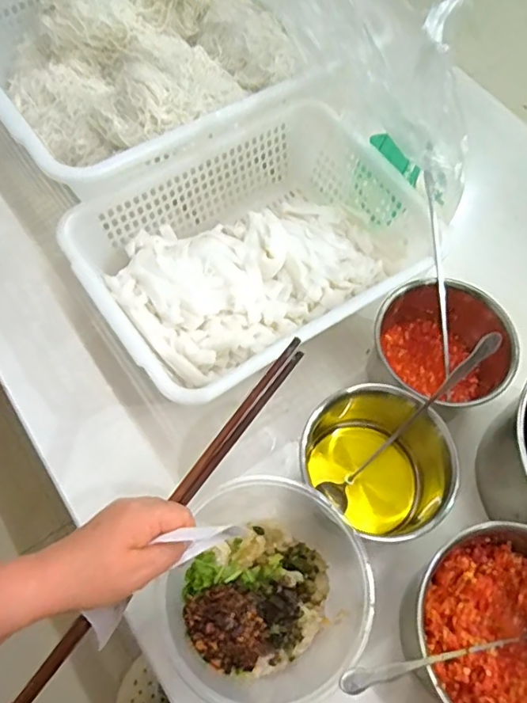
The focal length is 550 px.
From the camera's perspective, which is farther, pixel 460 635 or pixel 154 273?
pixel 154 273

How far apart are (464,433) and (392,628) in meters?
0.213

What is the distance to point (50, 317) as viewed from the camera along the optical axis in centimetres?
64.2

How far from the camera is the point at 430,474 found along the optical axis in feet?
1.841

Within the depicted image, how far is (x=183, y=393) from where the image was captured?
0.495 m

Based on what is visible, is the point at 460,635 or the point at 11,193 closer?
the point at 460,635

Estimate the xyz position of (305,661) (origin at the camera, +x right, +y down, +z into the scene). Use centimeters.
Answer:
(3.6, 26.8, 47.5)

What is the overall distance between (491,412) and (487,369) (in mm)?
47

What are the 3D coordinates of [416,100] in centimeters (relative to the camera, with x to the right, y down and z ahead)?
(13.9, -22.8, 49.9)

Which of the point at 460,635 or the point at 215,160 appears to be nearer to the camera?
the point at 460,635

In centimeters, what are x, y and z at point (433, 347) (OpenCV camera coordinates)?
(19.3, -0.5, 62.3)

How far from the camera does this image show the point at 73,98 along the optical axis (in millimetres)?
722

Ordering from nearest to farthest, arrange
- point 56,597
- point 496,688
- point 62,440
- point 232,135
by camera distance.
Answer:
point 56,597
point 496,688
point 62,440
point 232,135

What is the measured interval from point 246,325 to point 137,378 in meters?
0.142

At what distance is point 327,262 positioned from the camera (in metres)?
0.622

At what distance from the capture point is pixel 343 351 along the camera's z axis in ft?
2.068

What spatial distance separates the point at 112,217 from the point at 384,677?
50.4 cm

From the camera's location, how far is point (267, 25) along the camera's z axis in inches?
30.75

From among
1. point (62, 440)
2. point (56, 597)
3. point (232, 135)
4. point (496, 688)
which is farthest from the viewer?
point (232, 135)

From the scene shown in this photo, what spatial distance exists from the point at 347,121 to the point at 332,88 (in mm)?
115

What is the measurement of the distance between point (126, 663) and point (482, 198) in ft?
3.641

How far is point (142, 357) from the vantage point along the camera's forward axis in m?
0.514

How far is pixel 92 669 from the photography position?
1.148 metres
